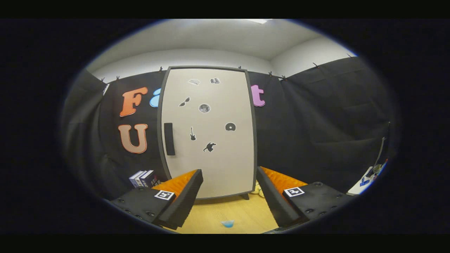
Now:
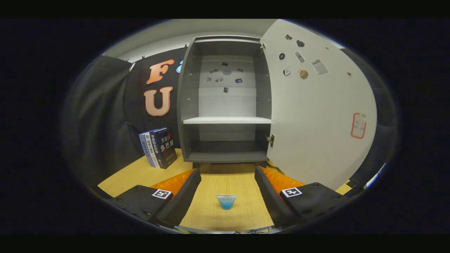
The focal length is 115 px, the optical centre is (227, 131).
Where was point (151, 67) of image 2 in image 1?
[124, 95]
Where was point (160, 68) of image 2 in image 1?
[133, 98]
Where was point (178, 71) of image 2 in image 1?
[153, 105]
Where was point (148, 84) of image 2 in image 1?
[122, 116]
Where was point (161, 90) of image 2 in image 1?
[135, 126]
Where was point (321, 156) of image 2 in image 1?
hidden
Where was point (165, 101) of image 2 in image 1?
[141, 139]
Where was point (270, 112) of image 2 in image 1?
hidden
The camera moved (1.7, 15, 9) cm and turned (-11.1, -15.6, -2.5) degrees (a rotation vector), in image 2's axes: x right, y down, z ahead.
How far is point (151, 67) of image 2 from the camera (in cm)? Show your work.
Match in image 1: (124, 95)
Lens distortion: too large to triangulate
Estimated depth ≈ 72.7 cm
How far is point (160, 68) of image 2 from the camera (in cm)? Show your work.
Match in image 1: (133, 98)
Lens distortion: too large to triangulate
Estimated depth ≈ 73.4 cm
